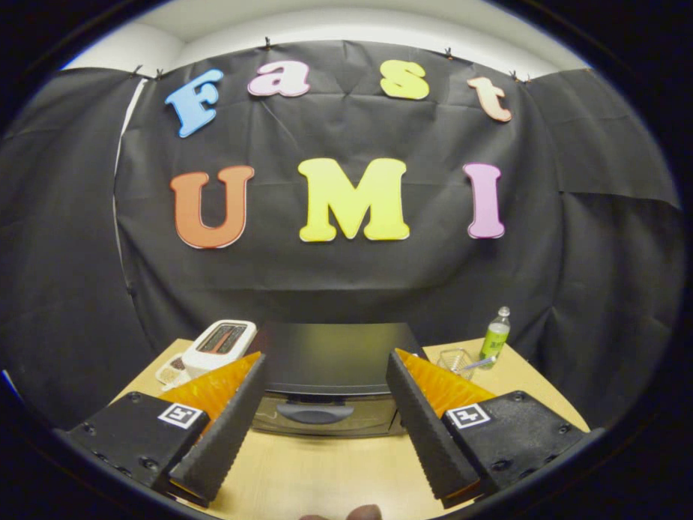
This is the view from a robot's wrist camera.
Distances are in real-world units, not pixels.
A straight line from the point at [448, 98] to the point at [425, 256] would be 767 millimeters long.
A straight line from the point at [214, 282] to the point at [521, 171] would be 1278 millimeters long.
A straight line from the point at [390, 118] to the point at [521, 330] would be 1137 millimeters long.
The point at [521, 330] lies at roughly 835 millimeters from the camera.
